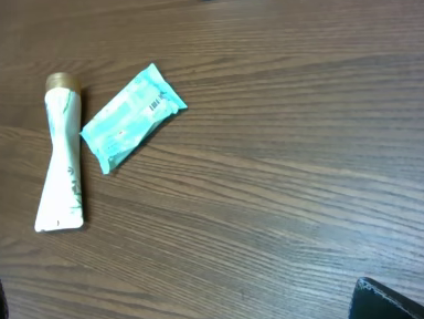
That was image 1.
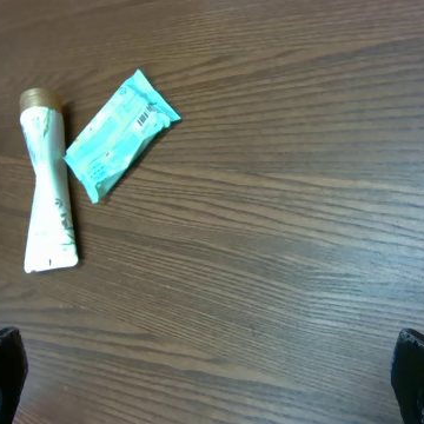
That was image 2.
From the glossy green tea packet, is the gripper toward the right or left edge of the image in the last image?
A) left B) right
B) right
